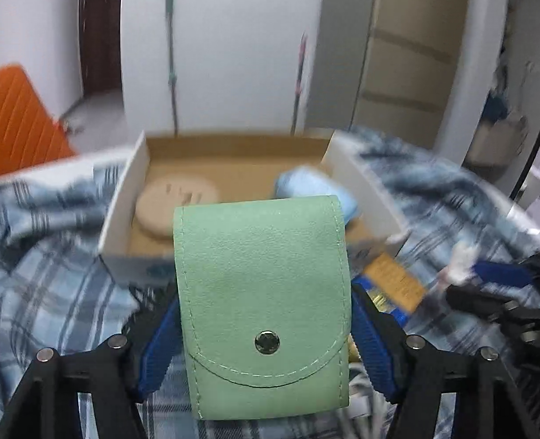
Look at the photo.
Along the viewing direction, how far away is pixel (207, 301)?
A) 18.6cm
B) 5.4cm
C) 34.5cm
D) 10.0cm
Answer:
D) 10.0cm
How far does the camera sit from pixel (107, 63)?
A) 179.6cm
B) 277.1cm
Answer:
B) 277.1cm
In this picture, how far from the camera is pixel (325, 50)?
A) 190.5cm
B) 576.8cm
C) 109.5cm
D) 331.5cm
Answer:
C) 109.5cm
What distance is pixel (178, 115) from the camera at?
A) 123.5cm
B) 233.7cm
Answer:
A) 123.5cm
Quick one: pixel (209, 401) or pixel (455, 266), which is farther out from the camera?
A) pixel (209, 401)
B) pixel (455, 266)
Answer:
B) pixel (455, 266)
